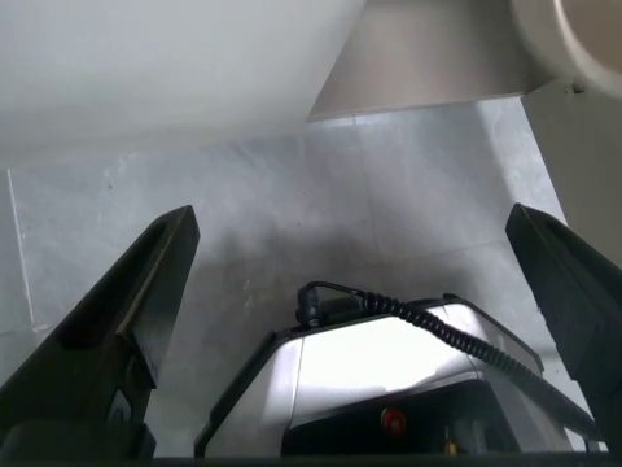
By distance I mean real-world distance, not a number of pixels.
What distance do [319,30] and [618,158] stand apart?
0.451 metres

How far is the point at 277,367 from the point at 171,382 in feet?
0.909

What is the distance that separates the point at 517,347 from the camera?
518 millimetres

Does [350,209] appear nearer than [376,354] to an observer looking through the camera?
No

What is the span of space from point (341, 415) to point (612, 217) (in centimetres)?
46.9

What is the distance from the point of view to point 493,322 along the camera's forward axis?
20.43 inches

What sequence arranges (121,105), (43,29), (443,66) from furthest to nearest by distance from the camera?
1. (443,66)
2. (121,105)
3. (43,29)

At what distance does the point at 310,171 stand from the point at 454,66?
27.2cm

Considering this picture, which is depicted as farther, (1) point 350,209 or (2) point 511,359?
(1) point 350,209

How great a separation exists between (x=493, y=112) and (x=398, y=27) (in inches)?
11.77

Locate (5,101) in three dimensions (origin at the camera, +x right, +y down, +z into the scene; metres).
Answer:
(-0.275, -0.119, 0.389)

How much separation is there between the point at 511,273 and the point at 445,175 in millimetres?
219

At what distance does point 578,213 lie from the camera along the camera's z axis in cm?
64.4

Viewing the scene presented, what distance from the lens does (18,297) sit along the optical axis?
60.5cm

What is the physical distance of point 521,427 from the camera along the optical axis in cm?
50.9

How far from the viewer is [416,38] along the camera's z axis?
604 mm

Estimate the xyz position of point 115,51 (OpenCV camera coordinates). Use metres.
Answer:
(-0.154, -0.144, 0.340)

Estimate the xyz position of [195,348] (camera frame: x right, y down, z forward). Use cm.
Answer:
(-18.1, 18.0, 66.5)

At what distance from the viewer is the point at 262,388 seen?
454 millimetres

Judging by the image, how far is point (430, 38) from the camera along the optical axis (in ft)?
1.992

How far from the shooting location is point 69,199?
2.067 ft

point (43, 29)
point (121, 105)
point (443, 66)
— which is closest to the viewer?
point (43, 29)

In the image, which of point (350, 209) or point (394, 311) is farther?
point (350, 209)
